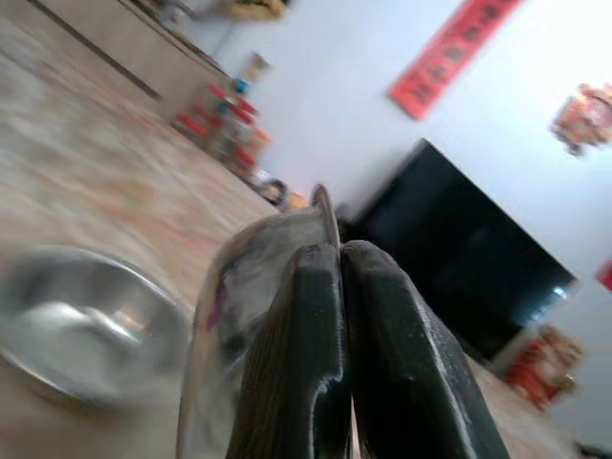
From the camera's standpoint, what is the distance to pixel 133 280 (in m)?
0.287

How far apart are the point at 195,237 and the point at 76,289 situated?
0.277m

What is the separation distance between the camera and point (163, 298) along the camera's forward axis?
29.6 centimetres

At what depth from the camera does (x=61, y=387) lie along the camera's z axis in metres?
0.209

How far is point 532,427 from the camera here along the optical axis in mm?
873

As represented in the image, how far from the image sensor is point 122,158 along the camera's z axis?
0.588 metres

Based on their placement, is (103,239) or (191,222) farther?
(191,222)

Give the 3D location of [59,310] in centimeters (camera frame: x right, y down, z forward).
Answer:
(-16.1, 5.2, 24.9)

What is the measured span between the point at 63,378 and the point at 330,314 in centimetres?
21.9

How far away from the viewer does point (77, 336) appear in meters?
0.246

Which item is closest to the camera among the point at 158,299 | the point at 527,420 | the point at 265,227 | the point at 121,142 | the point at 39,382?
the point at 265,227

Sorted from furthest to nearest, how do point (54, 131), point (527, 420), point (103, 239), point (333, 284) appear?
point (527, 420) > point (54, 131) > point (103, 239) > point (333, 284)

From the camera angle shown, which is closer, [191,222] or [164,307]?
[164,307]

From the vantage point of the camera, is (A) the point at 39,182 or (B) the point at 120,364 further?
(A) the point at 39,182

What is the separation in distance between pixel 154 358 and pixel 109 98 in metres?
0.709

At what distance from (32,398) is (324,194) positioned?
194 millimetres

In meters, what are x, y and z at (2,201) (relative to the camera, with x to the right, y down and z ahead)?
(-0.261, -0.023, 0.329)

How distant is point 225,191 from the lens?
814mm

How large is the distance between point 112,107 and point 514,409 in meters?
1.099

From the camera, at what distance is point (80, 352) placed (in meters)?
0.240

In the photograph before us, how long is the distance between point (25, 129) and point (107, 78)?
0.499 m

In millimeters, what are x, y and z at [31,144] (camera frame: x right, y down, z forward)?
(-315, -95, 437)

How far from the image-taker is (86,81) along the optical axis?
0.784 m
